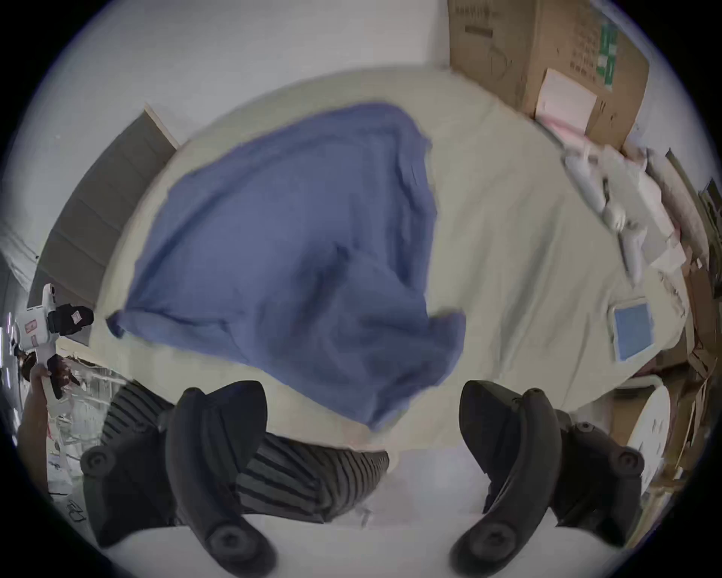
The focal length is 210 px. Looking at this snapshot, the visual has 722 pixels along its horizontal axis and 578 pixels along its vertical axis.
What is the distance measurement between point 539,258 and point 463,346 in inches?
5.76

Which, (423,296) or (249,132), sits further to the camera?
(249,132)

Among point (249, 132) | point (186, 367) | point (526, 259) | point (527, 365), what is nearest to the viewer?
point (527, 365)

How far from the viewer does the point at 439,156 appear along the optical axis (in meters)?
0.272

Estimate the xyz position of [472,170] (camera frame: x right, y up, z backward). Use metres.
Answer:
(0.163, 0.174, -0.253)

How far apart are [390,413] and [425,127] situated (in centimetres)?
44.1

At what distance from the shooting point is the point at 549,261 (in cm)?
18.8

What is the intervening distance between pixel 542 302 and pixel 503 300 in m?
0.051

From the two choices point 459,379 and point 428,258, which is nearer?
point 459,379

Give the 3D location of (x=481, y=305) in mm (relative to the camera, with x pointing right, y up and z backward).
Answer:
(117, -16, -186)

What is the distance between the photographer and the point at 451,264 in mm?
206

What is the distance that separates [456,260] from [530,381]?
14.4 centimetres

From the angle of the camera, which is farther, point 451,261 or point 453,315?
point 451,261

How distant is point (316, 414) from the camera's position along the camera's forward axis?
17.4 centimetres

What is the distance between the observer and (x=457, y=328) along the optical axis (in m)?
0.180

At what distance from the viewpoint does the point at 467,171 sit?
0.253 m

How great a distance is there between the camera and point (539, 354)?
15.6cm

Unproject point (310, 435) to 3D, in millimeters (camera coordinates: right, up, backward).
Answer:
(-48, -137, -166)

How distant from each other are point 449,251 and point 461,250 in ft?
0.048

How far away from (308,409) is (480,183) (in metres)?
0.342

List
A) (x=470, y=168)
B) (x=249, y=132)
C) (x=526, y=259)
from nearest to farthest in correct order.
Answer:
(x=526, y=259) → (x=470, y=168) → (x=249, y=132)

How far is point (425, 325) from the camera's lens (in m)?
0.191

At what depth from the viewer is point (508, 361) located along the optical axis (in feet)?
0.529
